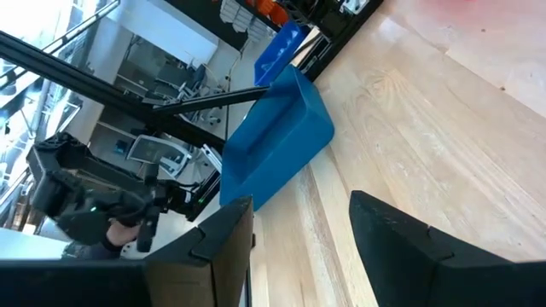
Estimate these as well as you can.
- I'm trying to figure out if the point at (231, 152) or the point at (119, 27) is closer to the camera. Which? Use a full sentence.
- When the point at (231, 152) and the point at (119, 27) are compared by distance to the camera, the closer is the point at (231, 152).
- What distance separates the point at (119, 22) from the camera? In meters, please. Use a full sentence.
- The z-distance from the camera to the point at (119, 22) is 4.17 m.
- Say the depth of the point at (177, 43). In meters, please. Use a full sentence.
- The camera sees the point at (177, 43) at a depth of 4.49 m.
- Which has the larger depth value, the point at (503, 49) or the point at (79, 112)? Use a full sentence.
- Of the two, the point at (503, 49) and the point at (79, 112), the farther is the point at (79, 112).
- Estimate depth: the point at (182, 169). In meters, please. Use a full sentence.
- From the viewpoint of this photo, the point at (182, 169) is 3.61 m away.
